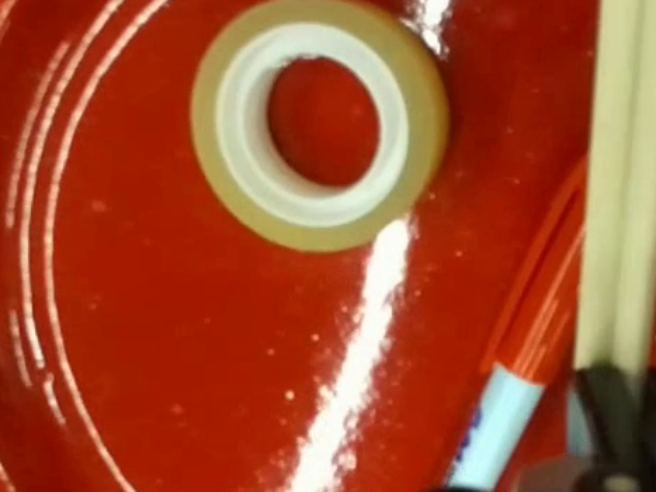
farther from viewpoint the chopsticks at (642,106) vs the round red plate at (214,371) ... The round red plate
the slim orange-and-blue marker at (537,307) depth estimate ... 18.8 centimeters
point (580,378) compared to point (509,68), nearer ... Point (580,378)
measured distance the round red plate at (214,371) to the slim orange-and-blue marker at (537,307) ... 7.3 centimeters
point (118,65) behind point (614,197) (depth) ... 6.1 centimeters
